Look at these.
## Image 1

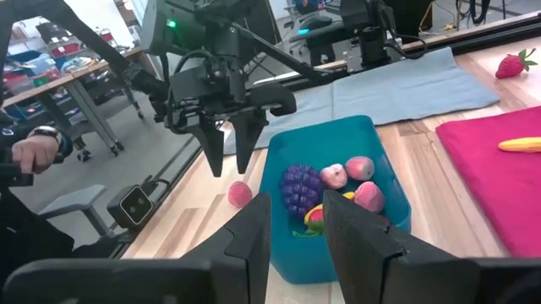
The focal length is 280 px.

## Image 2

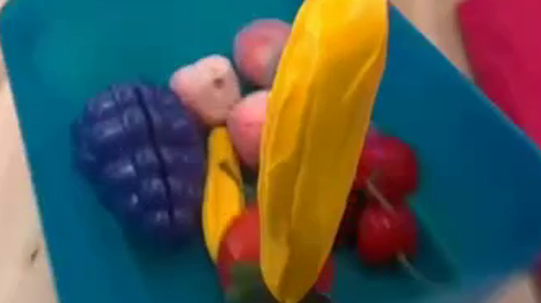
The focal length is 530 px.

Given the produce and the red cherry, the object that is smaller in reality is the red cherry.
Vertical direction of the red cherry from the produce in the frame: down
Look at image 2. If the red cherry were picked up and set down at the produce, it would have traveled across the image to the left.
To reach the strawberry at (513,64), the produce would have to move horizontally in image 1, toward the right.
